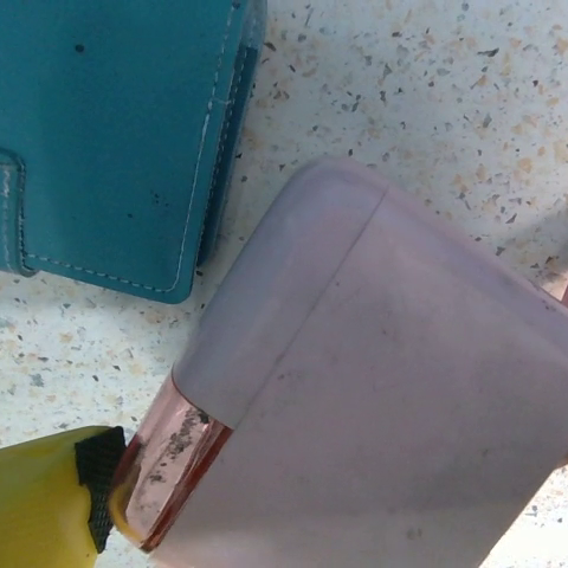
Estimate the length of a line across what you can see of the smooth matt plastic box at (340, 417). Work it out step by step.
Actual size ~ 6.8 cm
Opposite edges: (200, 320), (505, 532)
Size in pixels = sqrt((505 - 200)**2 + (532 - 320)**2) = 371 px
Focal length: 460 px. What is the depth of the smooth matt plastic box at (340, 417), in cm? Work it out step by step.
Depth = focal length * actual size / size in pixels = 460 * 6.8 / 371 = 8.4 cm
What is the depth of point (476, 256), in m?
0.08
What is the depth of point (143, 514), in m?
0.08
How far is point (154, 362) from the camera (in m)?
0.13
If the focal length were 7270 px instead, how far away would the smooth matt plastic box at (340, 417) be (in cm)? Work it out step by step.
Depth = focal length * actual size / size in pixels = 7270 * 6.8 / 371 = 133.3 cm
